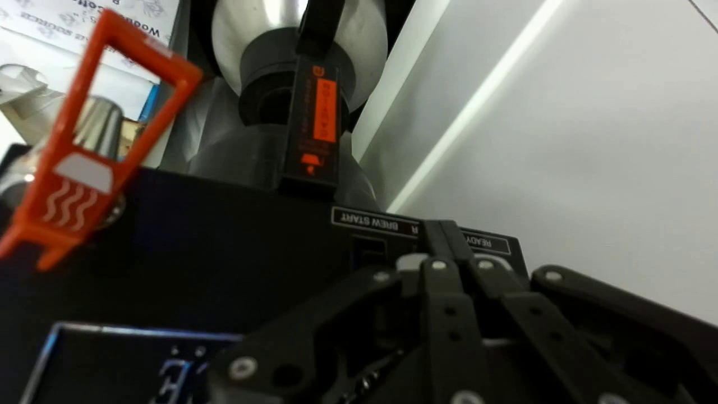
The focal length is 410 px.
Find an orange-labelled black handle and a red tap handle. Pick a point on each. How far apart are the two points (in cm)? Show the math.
Orange-labelled black handle: pixel (312, 123), depth: about 19.0 cm
Red tap handle: pixel (78, 193), depth: about 9.7 cm
Offset in the image plane: about 5.6 cm
Depth offset = 19.0 - 9.7 = 9.3 cm
Total distance = sqrt(offset in the image plane^2 + depth offset^2) = sqrt(5.6^2 + 9.3^2) = 10.9 cm
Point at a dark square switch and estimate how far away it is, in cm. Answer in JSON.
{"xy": [368, 251], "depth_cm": 16.9}
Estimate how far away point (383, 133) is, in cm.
59.5
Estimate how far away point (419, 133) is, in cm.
48.4
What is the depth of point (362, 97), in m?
0.40
